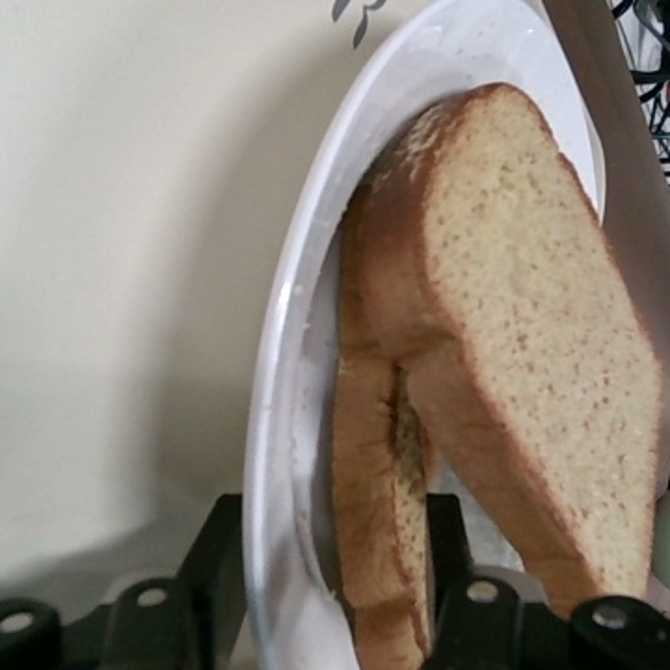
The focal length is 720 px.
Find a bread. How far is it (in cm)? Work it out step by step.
Position in the image: (380, 495)
Endpoints: (331, 443), (418, 439)
Apparent span = √((418 − 331)² + (443 − 439)²) = 87 px
Physical span ≈ 2.1 cm
Distance = focal length × physical span / apparent span = 720 × 2.1 / 87 = 17.4 cm
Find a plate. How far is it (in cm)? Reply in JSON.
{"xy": [475, 38], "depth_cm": 19.3}
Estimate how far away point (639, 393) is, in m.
0.230
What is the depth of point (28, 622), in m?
0.108
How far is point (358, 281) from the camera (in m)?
0.166
